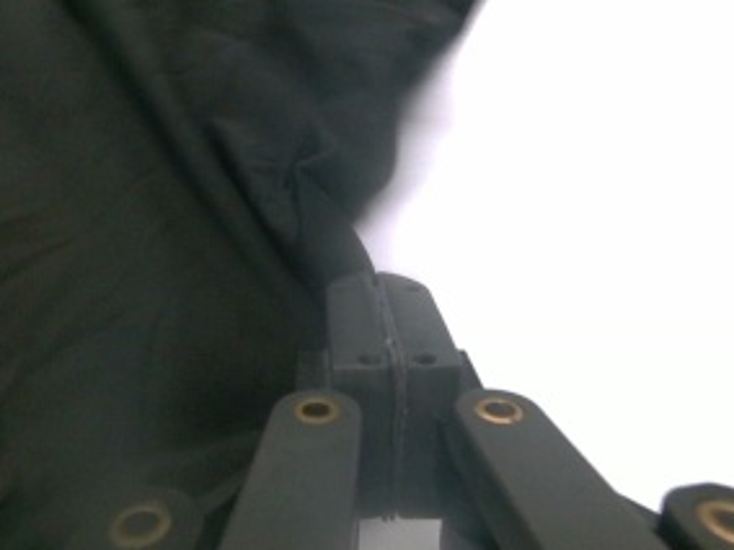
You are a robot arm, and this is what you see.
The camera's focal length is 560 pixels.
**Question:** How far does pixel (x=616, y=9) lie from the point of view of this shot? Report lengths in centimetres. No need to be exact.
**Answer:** 18 centimetres

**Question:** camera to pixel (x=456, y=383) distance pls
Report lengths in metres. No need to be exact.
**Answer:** 0.08 metres

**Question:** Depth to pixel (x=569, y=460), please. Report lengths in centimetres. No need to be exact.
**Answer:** 6 centimetres

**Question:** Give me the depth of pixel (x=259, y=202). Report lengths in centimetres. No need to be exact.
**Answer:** 14 centimetres

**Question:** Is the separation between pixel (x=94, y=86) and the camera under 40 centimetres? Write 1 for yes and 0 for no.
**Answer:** 1

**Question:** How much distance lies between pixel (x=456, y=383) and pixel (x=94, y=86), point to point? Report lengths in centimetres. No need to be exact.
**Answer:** 15 centimetres

